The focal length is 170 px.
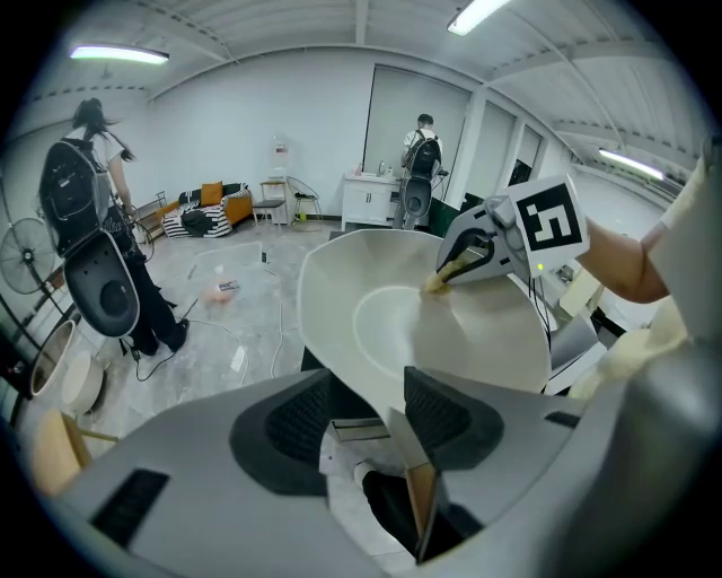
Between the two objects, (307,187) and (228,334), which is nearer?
(228,334)

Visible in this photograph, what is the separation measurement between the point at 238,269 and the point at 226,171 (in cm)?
245.3

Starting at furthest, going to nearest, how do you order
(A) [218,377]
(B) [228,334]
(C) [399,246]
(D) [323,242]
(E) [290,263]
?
1. (D) [323,242]
2. (E) [290,263]
3. (B) [228,334]
4. (A) [218,377]
5. (C) [399,246]

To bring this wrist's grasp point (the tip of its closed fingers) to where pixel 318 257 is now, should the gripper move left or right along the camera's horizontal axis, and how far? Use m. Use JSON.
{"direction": "left", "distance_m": 0.068}

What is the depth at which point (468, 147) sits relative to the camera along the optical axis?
2065 mm

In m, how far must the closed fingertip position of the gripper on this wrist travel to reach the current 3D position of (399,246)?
0.226

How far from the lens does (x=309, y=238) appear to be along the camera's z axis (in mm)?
2167

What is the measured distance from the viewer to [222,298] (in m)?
1.146

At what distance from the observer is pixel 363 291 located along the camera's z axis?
0.265 m

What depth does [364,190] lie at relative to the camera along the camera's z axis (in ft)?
6.963

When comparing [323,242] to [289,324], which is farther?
[323,242]

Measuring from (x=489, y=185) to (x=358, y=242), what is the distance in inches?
146.68

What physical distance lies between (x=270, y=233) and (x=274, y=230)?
91mm

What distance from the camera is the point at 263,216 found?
2.479 m

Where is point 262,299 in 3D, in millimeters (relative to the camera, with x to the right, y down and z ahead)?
(-850, 109, 1284)

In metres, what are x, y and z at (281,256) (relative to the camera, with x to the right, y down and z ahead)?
(-0.935, -0.334, 1.782)

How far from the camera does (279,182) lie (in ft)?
6.604

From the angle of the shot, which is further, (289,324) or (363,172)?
(363,172)

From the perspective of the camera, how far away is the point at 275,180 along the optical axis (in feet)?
6.802

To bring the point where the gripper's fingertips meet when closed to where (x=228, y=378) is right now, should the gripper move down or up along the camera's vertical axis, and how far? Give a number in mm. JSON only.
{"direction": "down", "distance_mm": 502}

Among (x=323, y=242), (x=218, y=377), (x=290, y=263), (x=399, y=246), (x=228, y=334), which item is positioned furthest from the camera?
(x=323, y=242)

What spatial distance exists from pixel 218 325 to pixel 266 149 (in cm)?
261.2

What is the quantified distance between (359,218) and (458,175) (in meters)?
1.894

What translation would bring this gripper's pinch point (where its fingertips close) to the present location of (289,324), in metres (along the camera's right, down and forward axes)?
(-0.556, 0.223, 1.050)

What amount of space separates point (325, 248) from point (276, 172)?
2704 mm

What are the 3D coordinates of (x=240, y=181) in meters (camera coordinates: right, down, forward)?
(-2.063, -1.756, 2.192)

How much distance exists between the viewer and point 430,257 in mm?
288
